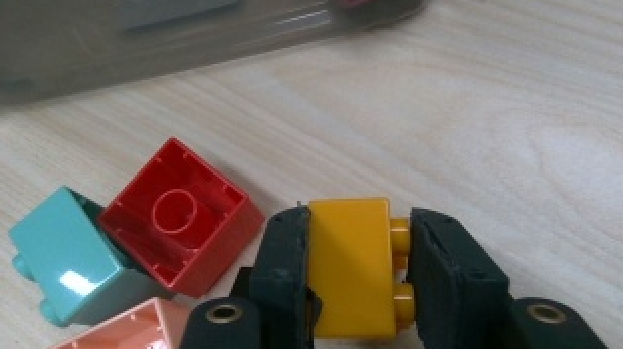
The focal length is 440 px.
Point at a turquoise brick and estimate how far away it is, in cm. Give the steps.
Position in the image: (69, 255)
Endpoints: (34, 211), (112, 313)
Span in the image = √((112 - 34)² + (313 - 211)²) = 128 px
Actual span ≈ 3.4 cm
Depth = focal length · actual span / span in the image = 440 · 3.4 / 128 = 11.7 cm
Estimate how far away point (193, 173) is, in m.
0.127
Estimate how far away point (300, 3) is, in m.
0.161
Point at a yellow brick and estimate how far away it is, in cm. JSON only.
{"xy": [350, 265], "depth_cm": 9.2}
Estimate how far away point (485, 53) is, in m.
0.147
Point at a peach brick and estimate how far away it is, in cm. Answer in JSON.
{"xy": [113, 343], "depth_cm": 11.2}
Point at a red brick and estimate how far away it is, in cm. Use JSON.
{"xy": [179, 215], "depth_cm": 12.2}
